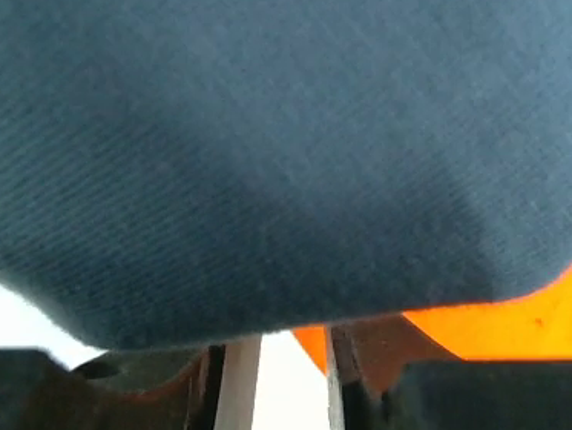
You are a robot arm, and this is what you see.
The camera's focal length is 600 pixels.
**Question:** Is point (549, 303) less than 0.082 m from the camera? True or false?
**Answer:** false

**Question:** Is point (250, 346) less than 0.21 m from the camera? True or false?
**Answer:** true

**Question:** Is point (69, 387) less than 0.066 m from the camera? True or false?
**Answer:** true

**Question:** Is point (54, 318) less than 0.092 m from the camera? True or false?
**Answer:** true

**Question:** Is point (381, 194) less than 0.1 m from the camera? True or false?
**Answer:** true

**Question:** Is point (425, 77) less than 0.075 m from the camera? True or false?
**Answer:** true

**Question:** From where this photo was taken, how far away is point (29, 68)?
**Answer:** 0.044 m

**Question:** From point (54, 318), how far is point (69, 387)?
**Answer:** 0.020 m

